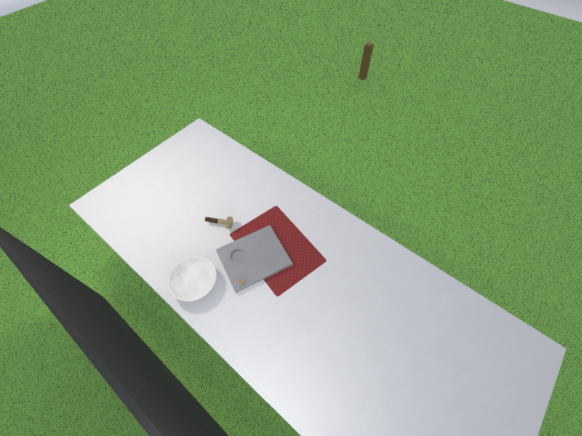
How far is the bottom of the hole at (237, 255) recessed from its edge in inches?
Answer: 0.3
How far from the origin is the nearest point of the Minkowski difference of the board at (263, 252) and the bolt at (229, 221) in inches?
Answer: 2.1
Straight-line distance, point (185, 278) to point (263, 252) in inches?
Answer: 11.2
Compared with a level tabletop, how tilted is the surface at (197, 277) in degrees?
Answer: 0
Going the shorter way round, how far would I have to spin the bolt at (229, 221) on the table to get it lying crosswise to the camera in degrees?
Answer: 10
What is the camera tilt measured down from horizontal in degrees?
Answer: 57
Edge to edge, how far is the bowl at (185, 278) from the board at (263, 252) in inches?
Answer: 1.4
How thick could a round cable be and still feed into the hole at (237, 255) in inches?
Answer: 2.1
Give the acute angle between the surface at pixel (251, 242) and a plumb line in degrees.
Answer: 90
